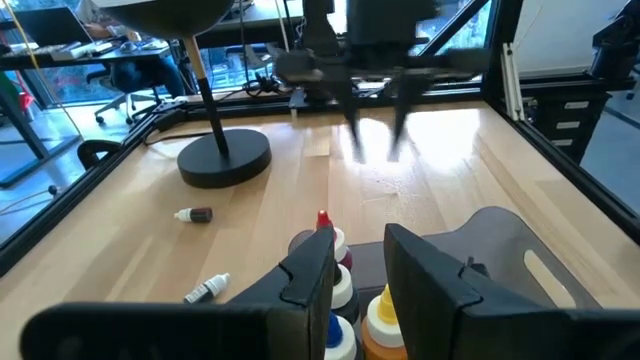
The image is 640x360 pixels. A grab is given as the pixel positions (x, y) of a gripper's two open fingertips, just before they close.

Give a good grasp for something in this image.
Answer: [[168, 217], [223, 217]]

